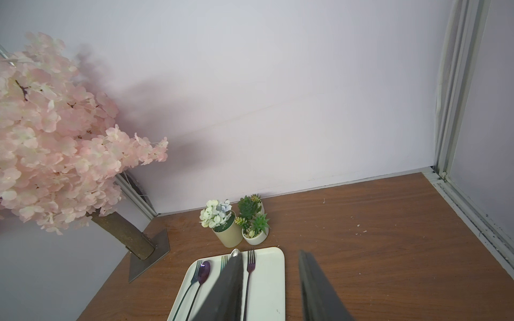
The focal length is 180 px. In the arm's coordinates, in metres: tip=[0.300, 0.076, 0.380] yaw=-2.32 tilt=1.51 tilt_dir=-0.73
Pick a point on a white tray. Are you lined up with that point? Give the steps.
White tray: at (266, 294)
Going straight down, the gripper lands: below the picture
Offset right in the picture ≈ -0.143 m
Offset up in the picture ≈ 0.164 m
Picture right, in the arm's axes = (cos(yaw), sin(yaw)) = (cos(-2.32), sin(-2.32)) = (-0.681, -0.732)
Picture up, in the arm's axes = (-sin(yaw), cos(yaw)) = (0.732, -0.681)
Move = offset right × picture right + offset up × picture up = -0.143 × (-0.681, -0.732) + 0.164 × (0.732, -0.681) = (0.217, -0.007) m
Target = tip + move = (0.300, 0.076) + (0.217, -0.007) = (0.517, 0.069) m
Length of the move = √(0.217² + (-0.007)²) = 0.217 m
Lined up (within 0.02 m)? 0.217 ≥ 0.02, so no
